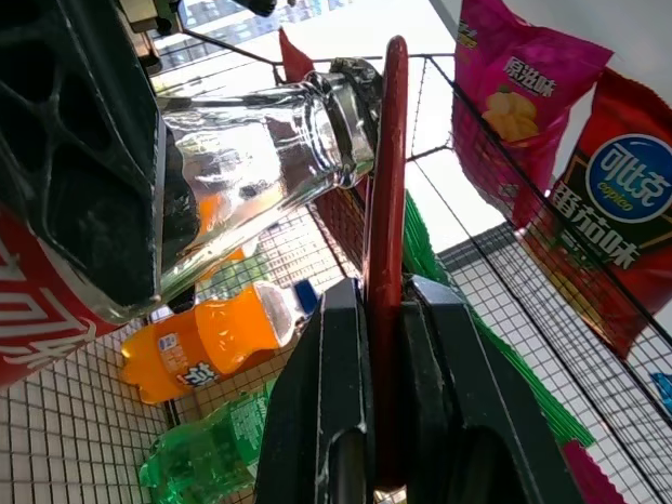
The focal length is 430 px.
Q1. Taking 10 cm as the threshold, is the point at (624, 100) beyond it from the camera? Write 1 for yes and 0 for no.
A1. 1

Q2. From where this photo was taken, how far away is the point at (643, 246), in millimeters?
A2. 268 mm

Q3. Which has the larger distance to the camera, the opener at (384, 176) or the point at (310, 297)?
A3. the point at (310, 297)

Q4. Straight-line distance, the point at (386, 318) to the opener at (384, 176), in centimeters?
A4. 3 cm

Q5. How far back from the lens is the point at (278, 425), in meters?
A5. 0.06 m

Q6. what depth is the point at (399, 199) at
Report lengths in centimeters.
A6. 9 cm

